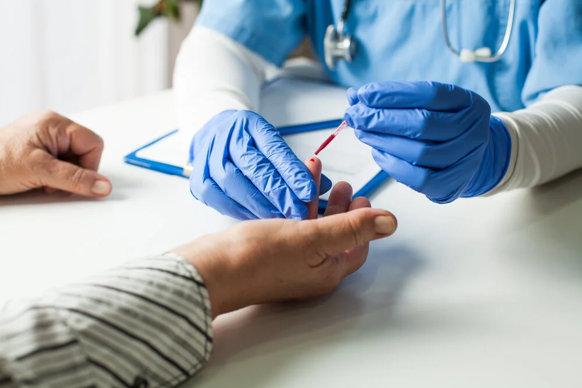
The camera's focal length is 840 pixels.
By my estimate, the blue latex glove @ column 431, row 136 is 72 cm from the camera.
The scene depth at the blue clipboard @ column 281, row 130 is 99 cm.
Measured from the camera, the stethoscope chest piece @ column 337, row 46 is 108 cm away.
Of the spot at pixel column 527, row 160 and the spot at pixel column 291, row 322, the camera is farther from the spot at pixel column 527, row 160.
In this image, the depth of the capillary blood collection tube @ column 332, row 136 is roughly 77 cm.
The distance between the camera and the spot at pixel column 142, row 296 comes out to 63 cm.
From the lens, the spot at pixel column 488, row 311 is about 69 cm away.
